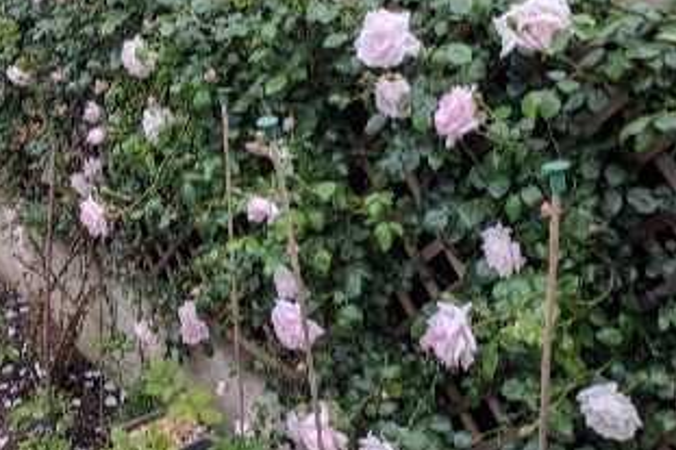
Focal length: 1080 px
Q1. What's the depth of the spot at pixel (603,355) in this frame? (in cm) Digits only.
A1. 145.4

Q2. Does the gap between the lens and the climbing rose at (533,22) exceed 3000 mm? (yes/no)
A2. No.

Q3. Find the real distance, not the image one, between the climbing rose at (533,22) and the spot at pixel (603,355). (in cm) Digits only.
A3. 46.1

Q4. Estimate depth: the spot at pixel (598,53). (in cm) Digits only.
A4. 136.9

